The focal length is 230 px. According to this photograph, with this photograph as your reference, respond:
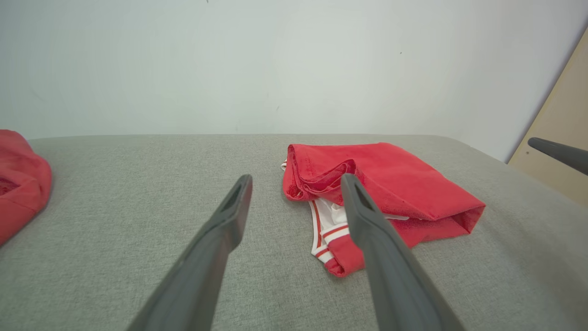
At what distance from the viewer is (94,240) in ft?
0.637

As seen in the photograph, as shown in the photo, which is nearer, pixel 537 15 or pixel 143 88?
pixel 143 88

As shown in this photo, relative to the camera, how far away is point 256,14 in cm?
54.9

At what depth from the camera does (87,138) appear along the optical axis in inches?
14.68

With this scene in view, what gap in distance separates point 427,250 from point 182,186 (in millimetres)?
279

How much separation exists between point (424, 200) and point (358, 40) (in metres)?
0.546

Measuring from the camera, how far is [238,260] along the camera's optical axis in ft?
0.631

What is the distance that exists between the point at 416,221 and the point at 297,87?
1.677 ft

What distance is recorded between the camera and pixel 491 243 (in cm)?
25.1

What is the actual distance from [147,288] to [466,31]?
3.270 ft

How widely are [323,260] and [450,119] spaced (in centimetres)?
91.0

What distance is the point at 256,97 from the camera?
2.104 feet

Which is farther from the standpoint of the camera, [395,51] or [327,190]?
[395,51]

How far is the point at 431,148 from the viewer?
498 millimetres

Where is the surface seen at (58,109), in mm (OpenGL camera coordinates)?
(-563, 116, -523)

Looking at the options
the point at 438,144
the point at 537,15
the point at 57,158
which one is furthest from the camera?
the point at 537,15

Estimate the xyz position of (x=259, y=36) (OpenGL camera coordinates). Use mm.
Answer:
(-84, 307, -574)

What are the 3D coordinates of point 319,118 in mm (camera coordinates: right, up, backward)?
(84, 125, -724)

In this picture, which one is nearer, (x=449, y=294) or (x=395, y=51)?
(x=449, y=294)

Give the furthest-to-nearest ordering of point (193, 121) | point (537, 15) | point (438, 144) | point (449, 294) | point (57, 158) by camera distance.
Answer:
point (537, 15) > point (193, 121) > point (438, 144) > point (57, 158) > point (449, 294)

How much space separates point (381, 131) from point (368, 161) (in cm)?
56.1

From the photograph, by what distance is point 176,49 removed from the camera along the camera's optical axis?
538 mm

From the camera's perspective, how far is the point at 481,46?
746mm
